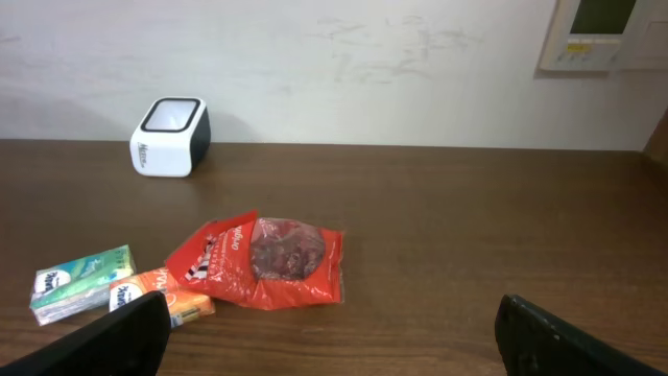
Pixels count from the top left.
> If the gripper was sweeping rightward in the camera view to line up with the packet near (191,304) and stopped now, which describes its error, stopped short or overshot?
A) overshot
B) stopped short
A
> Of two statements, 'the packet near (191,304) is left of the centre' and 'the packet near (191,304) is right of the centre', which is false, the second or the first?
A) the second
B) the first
A
